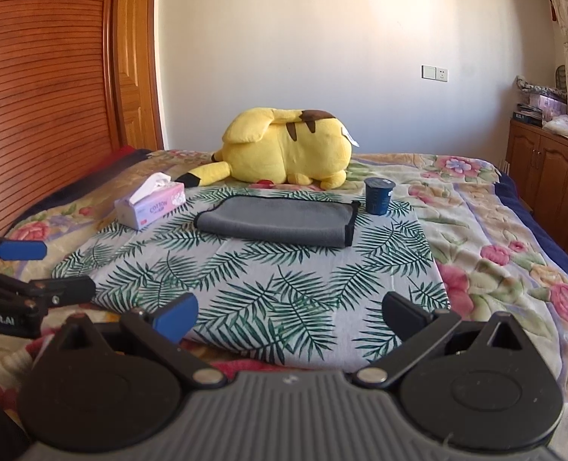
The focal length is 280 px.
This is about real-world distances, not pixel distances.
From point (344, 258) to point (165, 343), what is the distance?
1.258 feet

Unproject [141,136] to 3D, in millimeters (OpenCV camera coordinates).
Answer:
(-999, -654, 1694)

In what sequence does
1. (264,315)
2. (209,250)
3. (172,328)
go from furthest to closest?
(209,250) > (264,315) > (172,328)

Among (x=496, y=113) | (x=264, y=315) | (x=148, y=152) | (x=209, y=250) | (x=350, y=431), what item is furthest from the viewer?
(x=496, y=113)

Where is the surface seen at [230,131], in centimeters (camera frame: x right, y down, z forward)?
(-15.0, -27.5, 73.1)

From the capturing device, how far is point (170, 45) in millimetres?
1573

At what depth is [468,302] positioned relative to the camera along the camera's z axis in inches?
13.33

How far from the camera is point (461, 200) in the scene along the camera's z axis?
653mm

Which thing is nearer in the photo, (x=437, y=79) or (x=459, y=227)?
(x=459, y=227)

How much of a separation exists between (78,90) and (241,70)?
114.3 cm

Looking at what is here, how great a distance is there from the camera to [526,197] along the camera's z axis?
1140mm

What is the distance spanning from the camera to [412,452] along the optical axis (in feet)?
0.11

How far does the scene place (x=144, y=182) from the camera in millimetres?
535

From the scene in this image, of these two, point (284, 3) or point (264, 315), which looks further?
point (284, 3)

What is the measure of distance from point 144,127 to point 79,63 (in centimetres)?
108.8

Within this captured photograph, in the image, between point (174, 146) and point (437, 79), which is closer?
point (437, 79)

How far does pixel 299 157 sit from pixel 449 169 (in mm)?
550

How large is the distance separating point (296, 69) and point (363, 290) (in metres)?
1.58

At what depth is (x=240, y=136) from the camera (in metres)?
0.73

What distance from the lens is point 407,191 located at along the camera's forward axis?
72.2cm

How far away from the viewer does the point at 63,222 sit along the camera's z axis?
1.786 feet

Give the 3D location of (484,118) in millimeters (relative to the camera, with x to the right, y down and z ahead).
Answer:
(1254, -707, 1315)

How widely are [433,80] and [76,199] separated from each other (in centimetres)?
183.8
